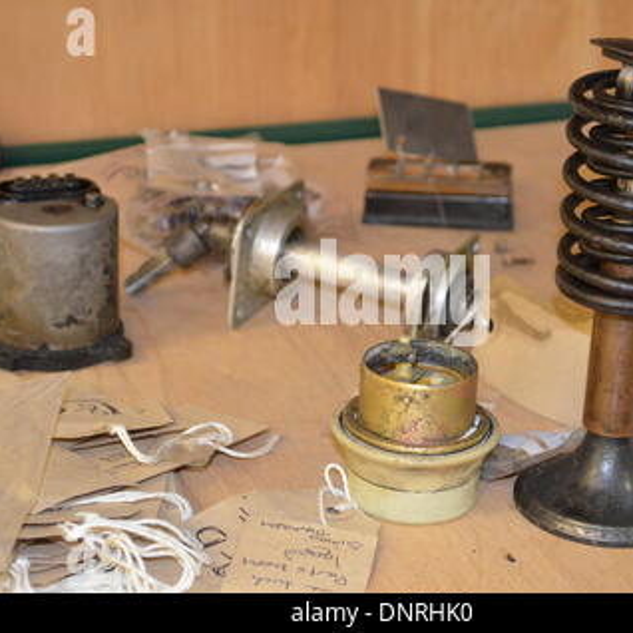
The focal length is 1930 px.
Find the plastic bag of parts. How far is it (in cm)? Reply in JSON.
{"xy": [204, 182], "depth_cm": 94.8}
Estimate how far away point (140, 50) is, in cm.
102.4
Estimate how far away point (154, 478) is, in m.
0.69
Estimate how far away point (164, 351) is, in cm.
80.9
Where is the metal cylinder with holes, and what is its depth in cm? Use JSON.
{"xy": [50, 275], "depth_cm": 75.3}
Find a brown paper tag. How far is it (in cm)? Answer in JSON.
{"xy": [180, 424], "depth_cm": 72.8}
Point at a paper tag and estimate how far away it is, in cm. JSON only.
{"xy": [251, 508], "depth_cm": 68.2}
